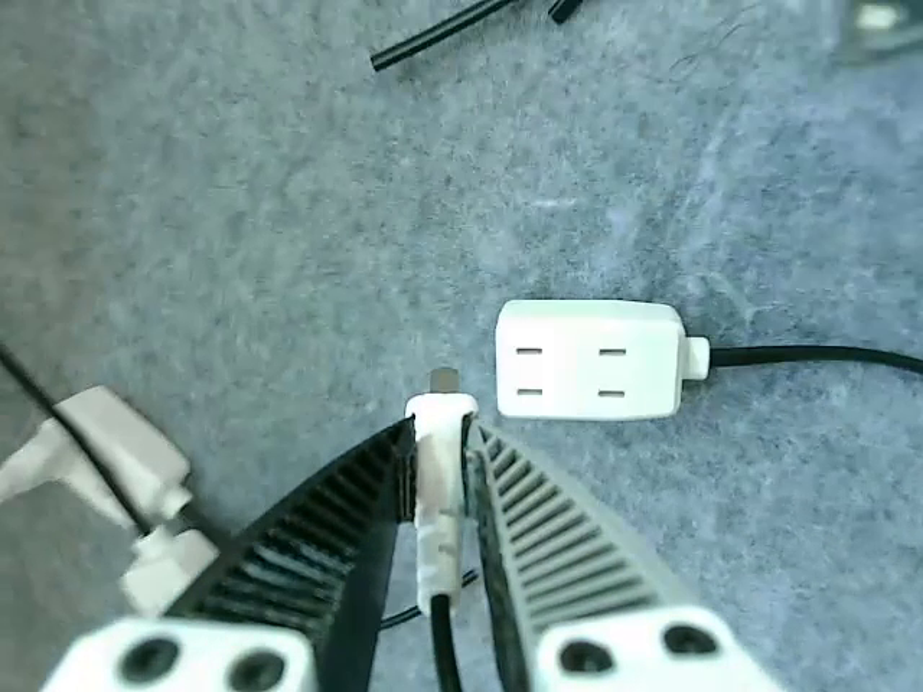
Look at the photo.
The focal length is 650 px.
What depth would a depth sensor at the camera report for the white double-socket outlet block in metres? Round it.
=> Somewhere near 0.17 m.
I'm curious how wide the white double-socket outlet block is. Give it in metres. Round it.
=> Around 0.03 m across.
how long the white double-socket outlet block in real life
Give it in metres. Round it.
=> Probably 0.06 m.
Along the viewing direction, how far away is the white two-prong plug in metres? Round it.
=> 0.13 m or so.
